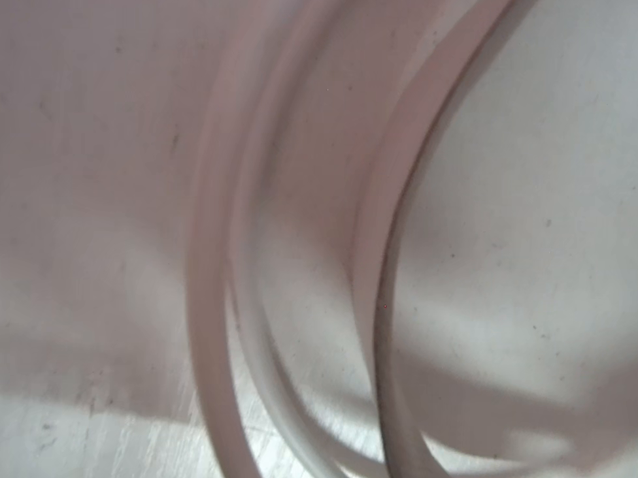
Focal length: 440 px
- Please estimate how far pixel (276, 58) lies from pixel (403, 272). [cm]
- Roughly 5.6 centimetres
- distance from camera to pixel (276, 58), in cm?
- Roughly 10.1 centimetres
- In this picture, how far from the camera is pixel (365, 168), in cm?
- Roughly 10.8 centimetres
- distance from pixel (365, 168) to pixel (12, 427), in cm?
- Roughly 10.1 centimetres
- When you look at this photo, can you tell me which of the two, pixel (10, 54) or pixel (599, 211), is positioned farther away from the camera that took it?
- Pixel (599, 211)
